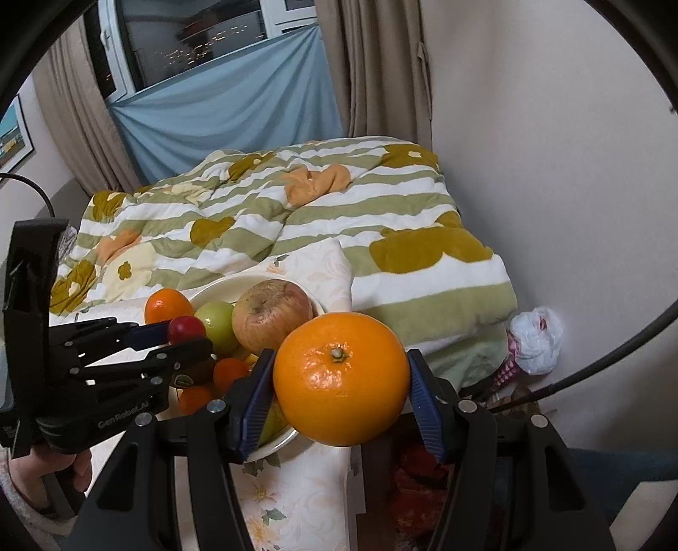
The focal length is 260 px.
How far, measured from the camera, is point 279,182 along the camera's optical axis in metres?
0.75

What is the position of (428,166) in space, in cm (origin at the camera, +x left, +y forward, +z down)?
(-29.3, 76.2, -40.8)

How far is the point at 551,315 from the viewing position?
0.46 meters

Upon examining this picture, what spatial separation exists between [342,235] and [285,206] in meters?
0.25

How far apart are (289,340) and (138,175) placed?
1.82m

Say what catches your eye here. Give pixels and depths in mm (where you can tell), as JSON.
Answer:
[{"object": "black cable", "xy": [585, 372]}, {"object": "white plastic bag", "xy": [536, 343], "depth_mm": 455}, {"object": "plate", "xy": [275, 445], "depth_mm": 164}]

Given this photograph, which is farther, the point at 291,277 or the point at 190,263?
the point at 190,263

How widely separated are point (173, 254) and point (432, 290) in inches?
28.61

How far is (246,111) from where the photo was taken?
1101 millimetres

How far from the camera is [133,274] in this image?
2.159 ft

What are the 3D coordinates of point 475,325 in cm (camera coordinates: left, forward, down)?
(-22.4, 38.8, 6.0)

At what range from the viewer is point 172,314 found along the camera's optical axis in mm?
213

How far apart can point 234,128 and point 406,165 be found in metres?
1.01

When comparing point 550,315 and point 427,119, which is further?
point 427,119

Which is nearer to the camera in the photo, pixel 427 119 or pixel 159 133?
pixel 427 119

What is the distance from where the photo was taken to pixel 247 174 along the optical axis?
938 millimetres

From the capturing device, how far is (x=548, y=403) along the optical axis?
458 mm

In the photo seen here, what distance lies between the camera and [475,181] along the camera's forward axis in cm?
75.6
